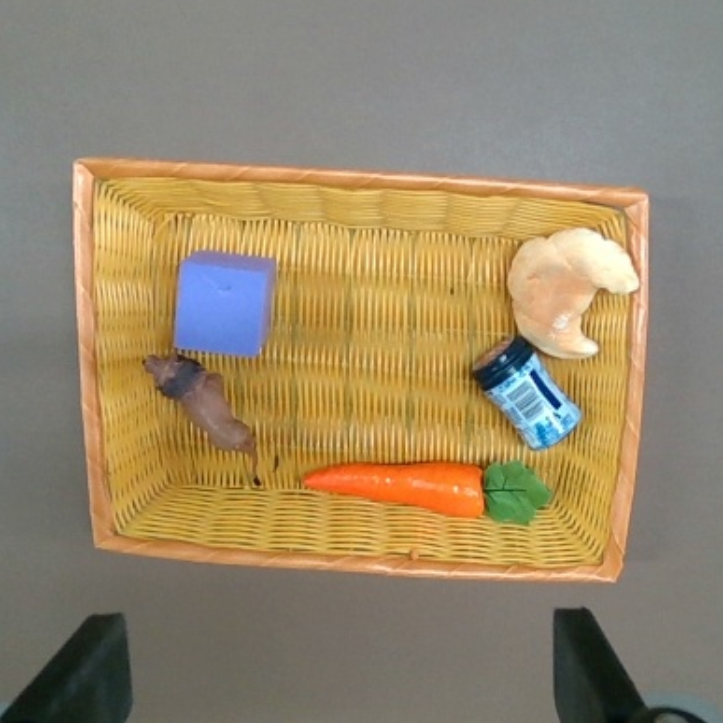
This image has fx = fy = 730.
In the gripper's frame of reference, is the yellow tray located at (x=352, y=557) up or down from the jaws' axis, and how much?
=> 5.1 inches down
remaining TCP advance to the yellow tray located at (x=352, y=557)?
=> 14.1 inches
